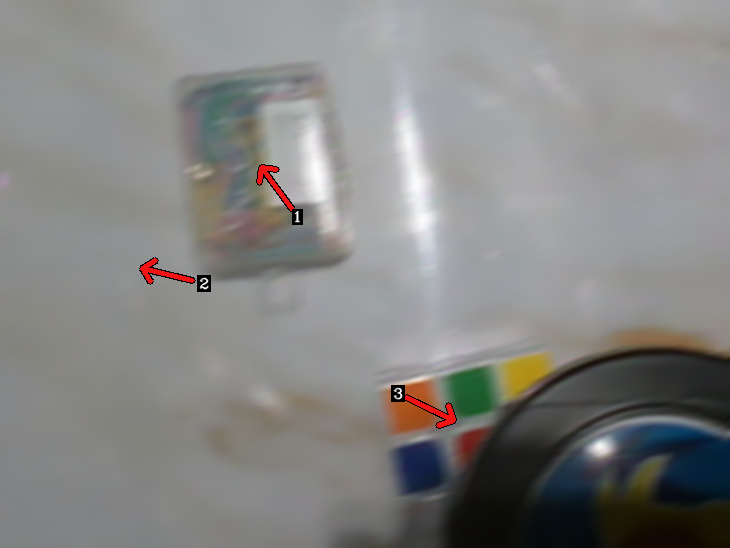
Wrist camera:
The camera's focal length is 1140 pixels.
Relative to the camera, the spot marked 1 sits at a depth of 0.400 metres.
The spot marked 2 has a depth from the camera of 0.409 metres.
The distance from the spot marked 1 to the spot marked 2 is 0.055 metres.
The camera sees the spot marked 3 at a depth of 0.359 metres.
